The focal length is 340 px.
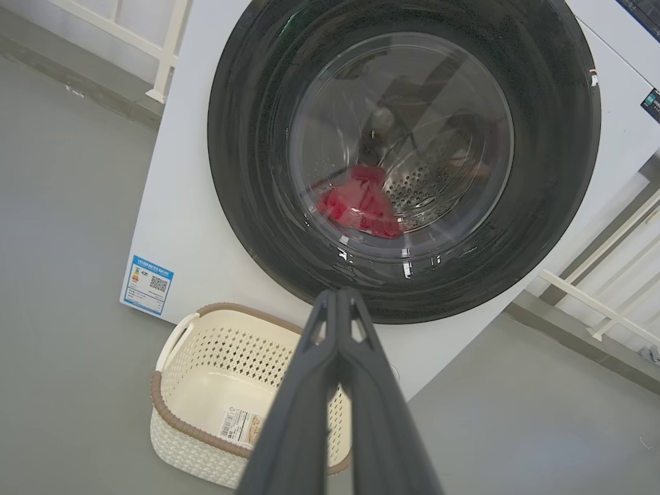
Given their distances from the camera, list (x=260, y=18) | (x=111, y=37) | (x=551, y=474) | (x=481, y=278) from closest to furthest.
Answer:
(x=260, y=18)
(x=481, y=278)
(x=551, y=474)
(x=111, y=37)

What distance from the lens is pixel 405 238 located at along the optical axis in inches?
20.80

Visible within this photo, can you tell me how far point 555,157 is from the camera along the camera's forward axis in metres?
0.383

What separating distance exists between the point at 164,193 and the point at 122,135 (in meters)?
0.701

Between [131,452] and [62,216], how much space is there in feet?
1.586

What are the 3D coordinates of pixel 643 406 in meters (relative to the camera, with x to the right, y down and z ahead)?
(1.192, 0.611, 1.179)

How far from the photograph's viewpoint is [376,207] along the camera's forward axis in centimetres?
53.4

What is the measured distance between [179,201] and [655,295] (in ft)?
5.281

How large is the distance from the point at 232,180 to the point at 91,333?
33.9 cm

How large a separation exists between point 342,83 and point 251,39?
119mm

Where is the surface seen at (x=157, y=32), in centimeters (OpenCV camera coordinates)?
(-50.8, -63.2, 97.0)

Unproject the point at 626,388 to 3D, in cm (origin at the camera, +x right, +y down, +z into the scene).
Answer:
(116.7, 55.7, 123.0)

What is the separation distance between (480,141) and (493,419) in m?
0.732

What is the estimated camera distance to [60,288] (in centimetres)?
55.6

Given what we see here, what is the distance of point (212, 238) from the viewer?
1.635 feet

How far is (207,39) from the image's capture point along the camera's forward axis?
37.9 cm

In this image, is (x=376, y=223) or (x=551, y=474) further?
(x=551, y=474)

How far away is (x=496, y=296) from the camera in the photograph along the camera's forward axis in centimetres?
52.2

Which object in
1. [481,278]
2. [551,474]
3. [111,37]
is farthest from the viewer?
[111,37]

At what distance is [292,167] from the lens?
1.502ft

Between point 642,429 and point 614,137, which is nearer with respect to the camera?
point 614,137

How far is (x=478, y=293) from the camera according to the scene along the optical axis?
46.8 cm

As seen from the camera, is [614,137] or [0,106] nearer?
[614,137]
